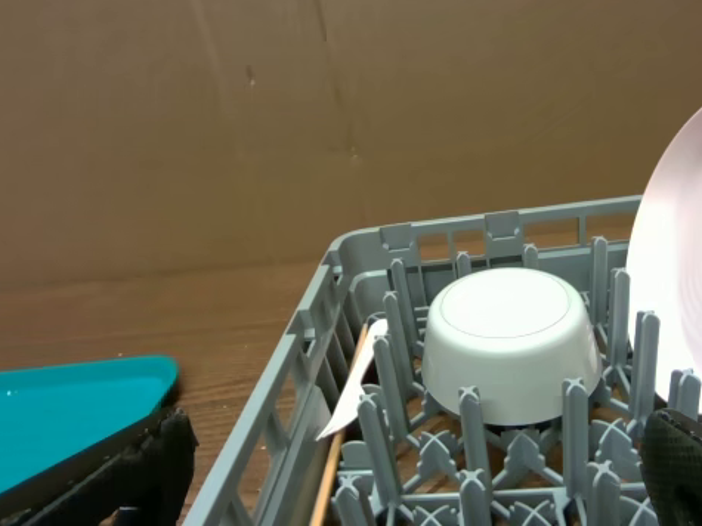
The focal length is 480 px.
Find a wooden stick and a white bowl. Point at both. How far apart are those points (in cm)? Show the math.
Wooden stick: pixel (330, 469), depth ≈ 29.1 cm
White bowl: pixel (507, 331), depth ≈ 27.5 cm
Gap across the image ≈ 13.6 cm
Depth gap = 29.1 − 27.5 = 1.6 cm
Straight-line distance = √(gap across the image² + depth gap²) = √(13.6² + 1.6²) = 13.7 cm
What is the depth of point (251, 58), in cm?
54.8
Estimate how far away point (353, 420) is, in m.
0.316
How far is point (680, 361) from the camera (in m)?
0.285
